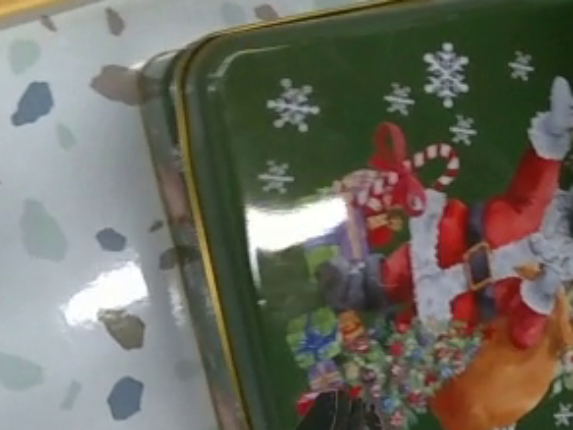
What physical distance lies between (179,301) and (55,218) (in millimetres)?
50

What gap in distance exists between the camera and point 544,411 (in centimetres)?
26.3

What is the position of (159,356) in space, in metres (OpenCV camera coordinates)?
(-0.044, 0.051, 0.278)

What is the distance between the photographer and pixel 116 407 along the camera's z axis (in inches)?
10.81

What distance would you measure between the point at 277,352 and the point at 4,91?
0.387 ft

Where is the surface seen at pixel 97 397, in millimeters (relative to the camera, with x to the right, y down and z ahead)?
(-65, 64, 272)

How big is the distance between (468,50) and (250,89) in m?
0.071

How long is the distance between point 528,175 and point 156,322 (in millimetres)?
139

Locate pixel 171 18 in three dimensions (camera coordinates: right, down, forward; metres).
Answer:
(-0.037, -0.064, 0.267)

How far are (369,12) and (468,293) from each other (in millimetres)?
91

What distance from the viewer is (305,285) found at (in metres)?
0.219

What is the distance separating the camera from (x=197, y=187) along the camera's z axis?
8.27 inches

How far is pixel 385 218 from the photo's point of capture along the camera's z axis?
22.6 centimetres

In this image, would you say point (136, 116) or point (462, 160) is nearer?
point (462, 160)

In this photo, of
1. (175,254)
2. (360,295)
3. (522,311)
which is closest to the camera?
(360,295)

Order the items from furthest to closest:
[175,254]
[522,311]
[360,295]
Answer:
[175,254] > [522,311] > [360,295]

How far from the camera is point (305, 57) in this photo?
0.213 metres

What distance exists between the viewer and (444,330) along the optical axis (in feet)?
0.785

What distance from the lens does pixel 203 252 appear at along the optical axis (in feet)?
0.706

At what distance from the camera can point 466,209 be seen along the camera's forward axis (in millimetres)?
237

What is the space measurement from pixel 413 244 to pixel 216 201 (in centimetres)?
6.2

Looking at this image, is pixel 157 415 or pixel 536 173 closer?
pixel 536 173

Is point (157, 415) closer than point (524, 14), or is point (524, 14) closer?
point (524, 14)
